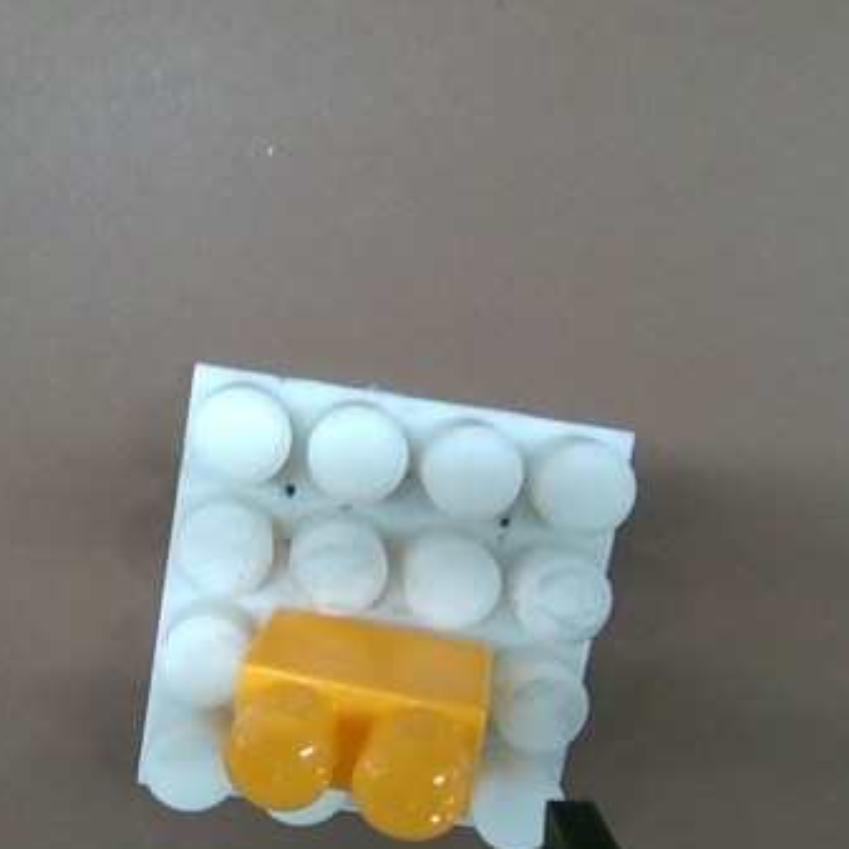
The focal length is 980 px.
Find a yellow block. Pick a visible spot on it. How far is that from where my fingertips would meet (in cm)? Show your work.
Where the fingertips would meet: at (259, 818), depth ≈ 16.4 cm
Yellow block: at (348, 704), depth ≈ 24.4 cm
Forward = object depth - fingertip depth = 24.4 - 16.4 = 8.0 cm
Right of the fingertips ≈ 1.7 cm
Down from the fingertips ≈ 0.1 cm
Straight-line distance = sqrt(forward^2 + right^2 + down^2) = sqrt(8.0^2 + 1.7^2 + 0.1^2) = 8.2 cm
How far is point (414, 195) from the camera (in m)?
0.274
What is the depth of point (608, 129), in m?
0.273
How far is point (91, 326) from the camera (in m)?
0.277
